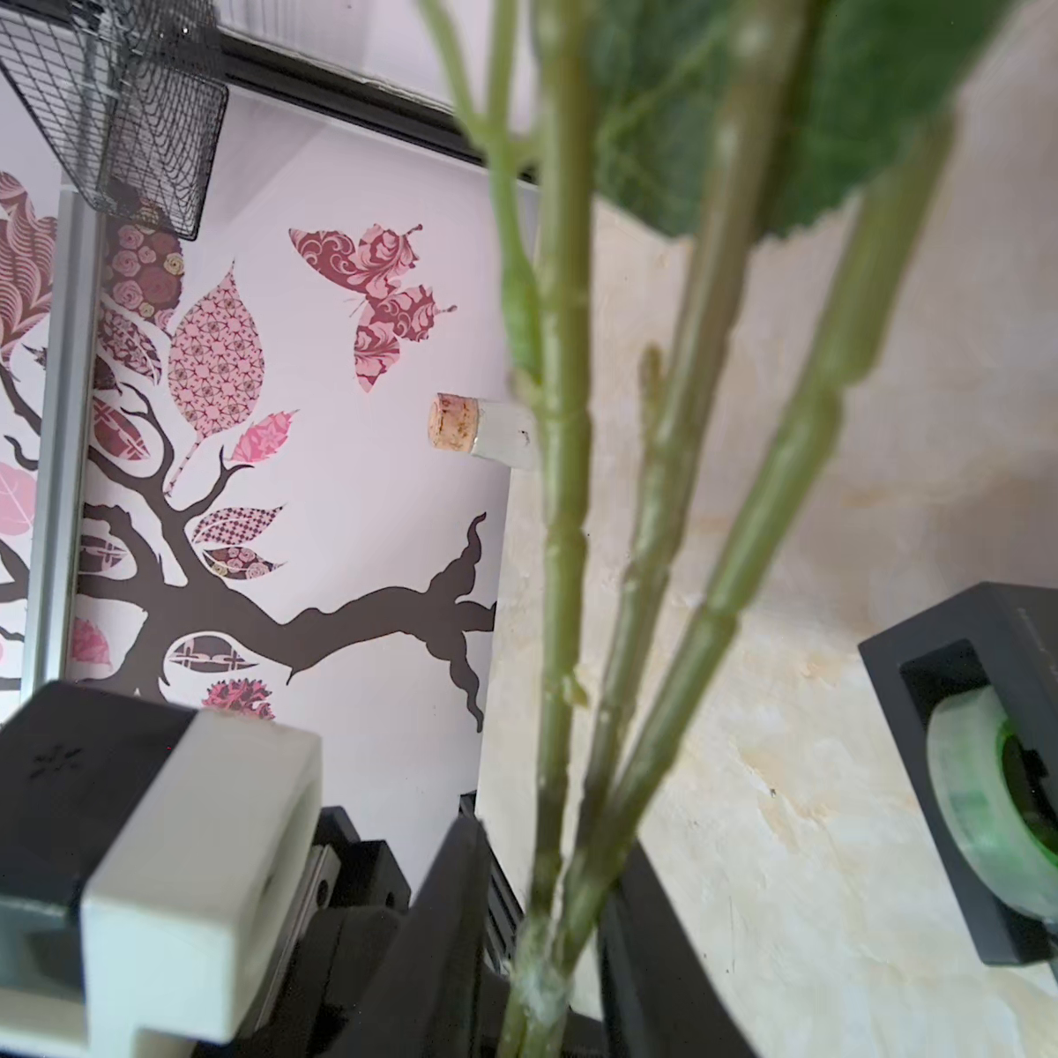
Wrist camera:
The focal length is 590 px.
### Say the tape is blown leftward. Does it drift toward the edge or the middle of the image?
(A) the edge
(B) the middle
B

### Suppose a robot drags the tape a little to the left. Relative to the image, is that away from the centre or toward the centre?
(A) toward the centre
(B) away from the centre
A

